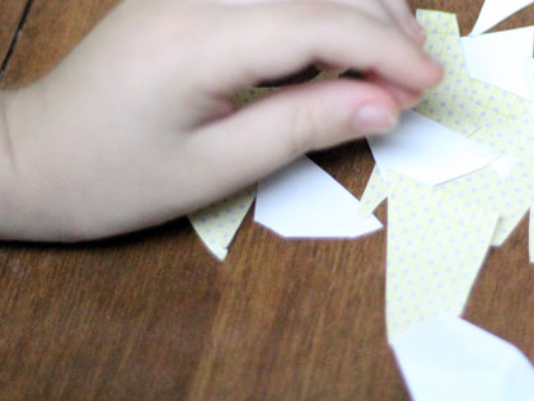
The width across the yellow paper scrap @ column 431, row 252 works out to 21 millimeters.
